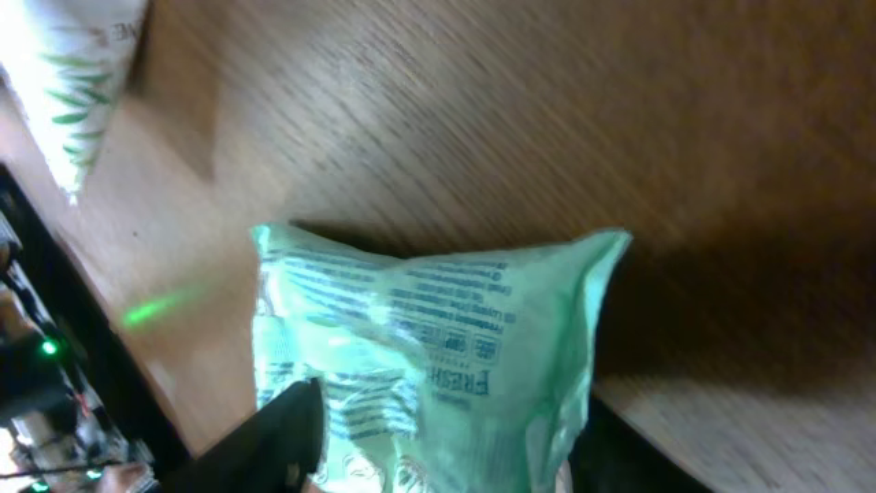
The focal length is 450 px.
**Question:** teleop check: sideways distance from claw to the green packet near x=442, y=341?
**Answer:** right: 2mm

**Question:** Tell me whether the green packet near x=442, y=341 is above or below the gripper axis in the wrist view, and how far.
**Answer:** up: 16mm

